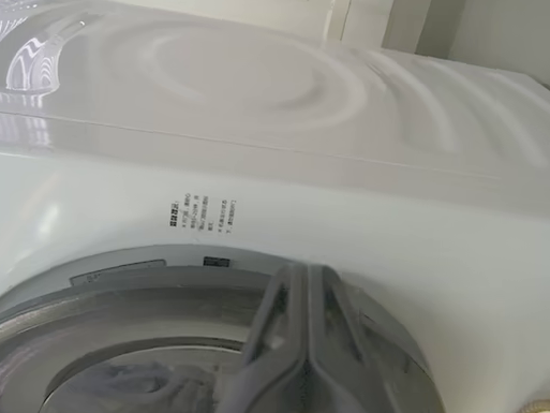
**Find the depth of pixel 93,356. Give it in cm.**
42.5 cm.

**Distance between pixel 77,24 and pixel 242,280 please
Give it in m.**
0.371 m.

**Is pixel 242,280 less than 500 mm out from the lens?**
Yes.

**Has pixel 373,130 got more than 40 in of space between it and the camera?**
No.

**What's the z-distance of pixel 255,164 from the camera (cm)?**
37.8 cm.

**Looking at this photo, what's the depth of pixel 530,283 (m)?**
0.420 m.

